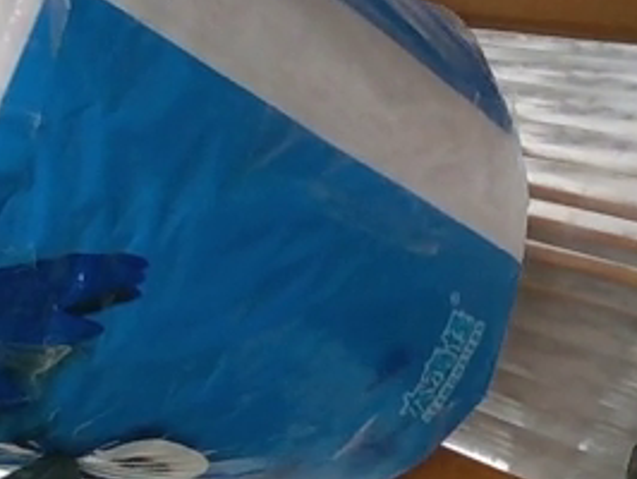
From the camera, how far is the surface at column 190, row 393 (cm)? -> 13.1 cm
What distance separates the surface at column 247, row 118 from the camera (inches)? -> 4.8 in
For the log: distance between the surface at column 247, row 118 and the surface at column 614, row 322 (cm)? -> 26.6 cm
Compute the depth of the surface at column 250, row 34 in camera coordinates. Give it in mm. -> 122 mm
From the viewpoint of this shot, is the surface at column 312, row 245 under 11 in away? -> yes
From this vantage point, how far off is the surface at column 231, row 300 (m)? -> 0.128 m
